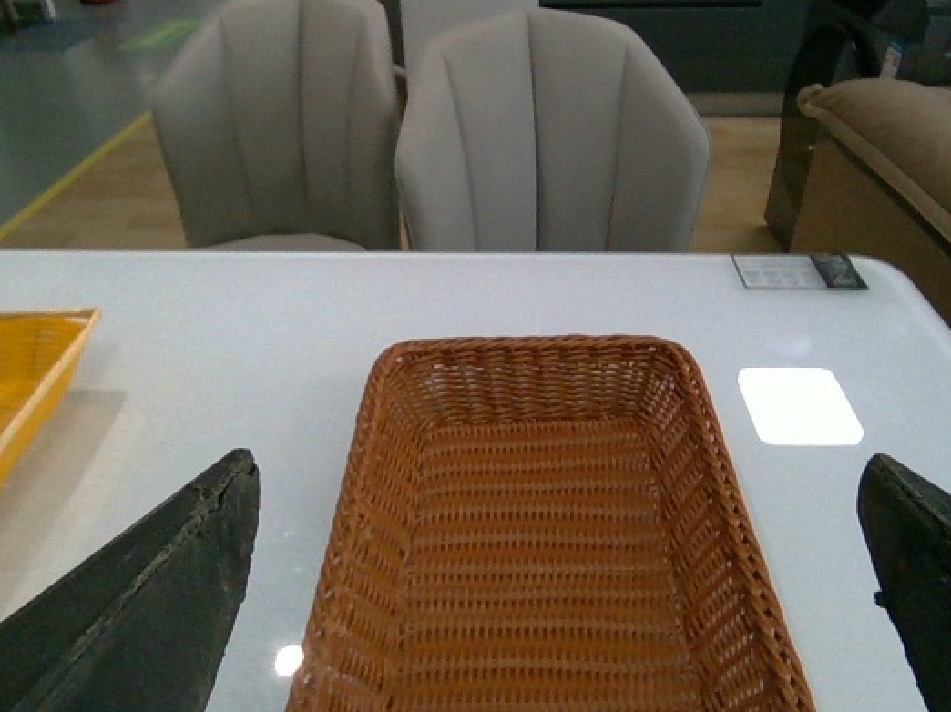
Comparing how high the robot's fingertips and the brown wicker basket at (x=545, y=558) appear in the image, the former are higher.
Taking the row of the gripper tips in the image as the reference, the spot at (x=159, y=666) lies below it.
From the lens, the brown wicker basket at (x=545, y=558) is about 46.9cm away.
